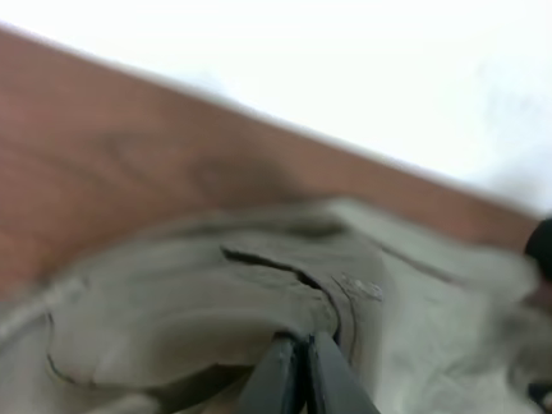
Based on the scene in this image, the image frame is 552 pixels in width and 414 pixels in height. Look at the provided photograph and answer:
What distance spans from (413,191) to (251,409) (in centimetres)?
48.8

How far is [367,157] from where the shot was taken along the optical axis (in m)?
0.515

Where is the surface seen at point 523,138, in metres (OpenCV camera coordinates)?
(0.282, -0.078, 0.453)

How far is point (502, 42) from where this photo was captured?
0.361 meters

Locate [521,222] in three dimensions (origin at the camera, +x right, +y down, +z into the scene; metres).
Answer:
(0.342, 0.022, 0.551)

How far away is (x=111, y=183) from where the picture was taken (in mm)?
394

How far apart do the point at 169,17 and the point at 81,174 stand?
6.69 inches

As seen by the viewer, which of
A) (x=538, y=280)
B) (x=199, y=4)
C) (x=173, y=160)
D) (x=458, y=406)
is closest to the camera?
(x=458, y=406)

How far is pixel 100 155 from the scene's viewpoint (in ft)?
1.325

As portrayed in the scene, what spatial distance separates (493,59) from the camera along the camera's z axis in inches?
14.83

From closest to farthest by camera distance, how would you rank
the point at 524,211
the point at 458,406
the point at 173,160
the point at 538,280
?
the point at 458,406 → the point at 173,160 → the point at 538,280 → the point at 524,211

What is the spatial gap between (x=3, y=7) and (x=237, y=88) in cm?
24.0

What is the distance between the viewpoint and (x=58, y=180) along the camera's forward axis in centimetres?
38.0

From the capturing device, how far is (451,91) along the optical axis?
0.416 meters

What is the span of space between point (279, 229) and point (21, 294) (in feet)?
0.718

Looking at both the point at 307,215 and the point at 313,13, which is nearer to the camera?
the point at 313,13

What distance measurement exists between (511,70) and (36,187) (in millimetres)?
449

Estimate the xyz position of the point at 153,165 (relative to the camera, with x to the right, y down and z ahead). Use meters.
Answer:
(-0.119, -0.041, 0.417)

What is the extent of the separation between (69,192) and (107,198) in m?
0.032

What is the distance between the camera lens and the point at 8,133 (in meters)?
0.387

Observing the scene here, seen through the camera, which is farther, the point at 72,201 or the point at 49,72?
the point at 49,72

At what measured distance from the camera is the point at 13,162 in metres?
0.375
